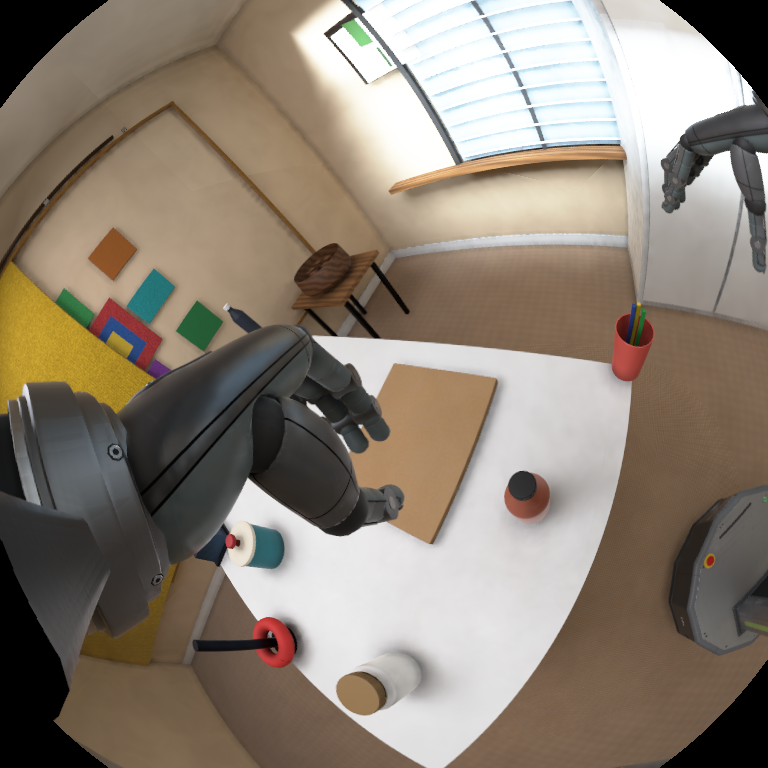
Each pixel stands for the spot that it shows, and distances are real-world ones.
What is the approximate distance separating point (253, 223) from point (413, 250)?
1.41 m

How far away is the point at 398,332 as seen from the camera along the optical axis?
197.2 centimetres

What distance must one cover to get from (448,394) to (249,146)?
6.877 ft

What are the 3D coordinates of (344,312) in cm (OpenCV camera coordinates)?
(-32.1, -58.0, 224.8)

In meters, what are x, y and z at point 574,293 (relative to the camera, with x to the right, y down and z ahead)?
(1.116, -0.530, 1.352)

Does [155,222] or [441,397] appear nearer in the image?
[441,397]

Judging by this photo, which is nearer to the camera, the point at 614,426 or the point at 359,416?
the point at 359,416

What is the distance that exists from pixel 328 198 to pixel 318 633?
2503 millimetres

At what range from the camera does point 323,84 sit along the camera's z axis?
1103mm

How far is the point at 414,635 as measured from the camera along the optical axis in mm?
353

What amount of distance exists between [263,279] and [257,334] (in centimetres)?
186.3

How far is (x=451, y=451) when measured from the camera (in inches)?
19.48

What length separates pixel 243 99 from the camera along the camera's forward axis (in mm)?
1120

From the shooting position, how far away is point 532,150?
1052mm

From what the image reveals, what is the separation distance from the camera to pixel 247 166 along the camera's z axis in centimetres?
136.2

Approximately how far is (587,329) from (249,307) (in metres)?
1.99

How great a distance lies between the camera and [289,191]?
1648 mm

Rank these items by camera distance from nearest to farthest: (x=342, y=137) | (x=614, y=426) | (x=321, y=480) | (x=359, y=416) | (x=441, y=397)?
(x=321, y=480) → (x=359, y=416) → (x=614, y=426) → (x=441, y=397) → (x=342, y=137)

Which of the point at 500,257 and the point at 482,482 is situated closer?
the point at 482,482

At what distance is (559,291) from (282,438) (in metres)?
1.81

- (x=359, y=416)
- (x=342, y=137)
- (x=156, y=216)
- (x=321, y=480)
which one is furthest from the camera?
(x=342, y=137)

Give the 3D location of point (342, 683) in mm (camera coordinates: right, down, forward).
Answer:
(-60, 437, 246)

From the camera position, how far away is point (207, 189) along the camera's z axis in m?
1.23
